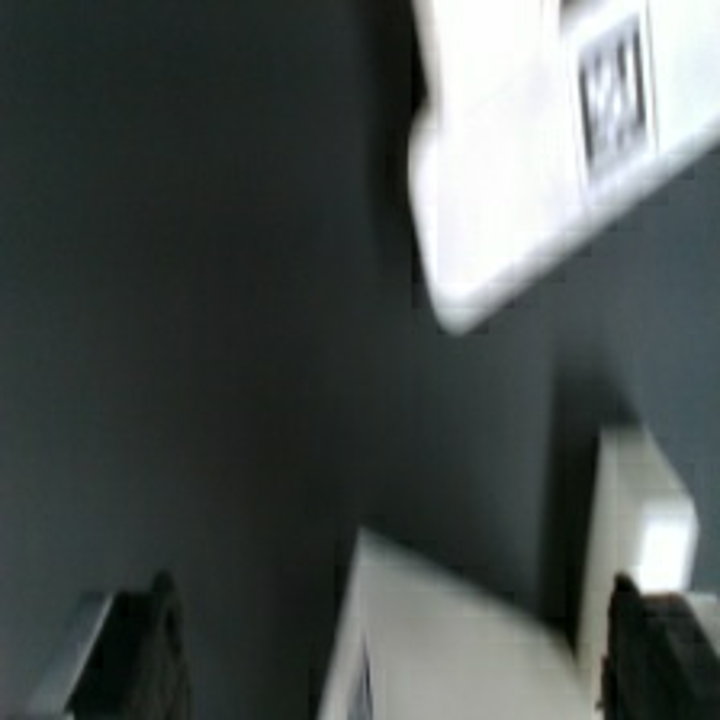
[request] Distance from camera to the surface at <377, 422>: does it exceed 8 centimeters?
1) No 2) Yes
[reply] 2
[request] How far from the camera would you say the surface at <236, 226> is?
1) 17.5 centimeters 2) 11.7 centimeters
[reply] 1
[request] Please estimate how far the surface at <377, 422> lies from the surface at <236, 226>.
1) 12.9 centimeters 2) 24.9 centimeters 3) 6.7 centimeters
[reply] 3
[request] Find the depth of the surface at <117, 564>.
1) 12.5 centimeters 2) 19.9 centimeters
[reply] 2
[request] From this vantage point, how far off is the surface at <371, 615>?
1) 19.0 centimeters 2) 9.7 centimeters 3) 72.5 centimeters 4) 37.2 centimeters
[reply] 1
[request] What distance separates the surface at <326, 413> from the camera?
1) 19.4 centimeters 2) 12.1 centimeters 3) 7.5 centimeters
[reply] 1
